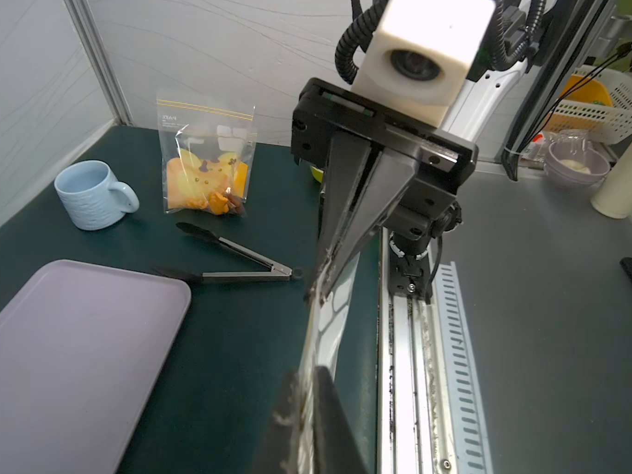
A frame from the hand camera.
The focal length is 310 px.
* **pixel (354, 167) z distance from camera:** 16.6 cm.
* **est. distance pixel (354, 167) to pixel (546, 304):** 52.3 cm.
* **pixel (551, 396) z distance from camera:** 44.3 cm.
* **pixel (123, 273) / pixel (124, 241) distance:** 7.6 cm.
* **distance from camera to pixel (546, 304):** 52.7 cm.
* **depth to pixel (124, 241):** 56.5 cm.
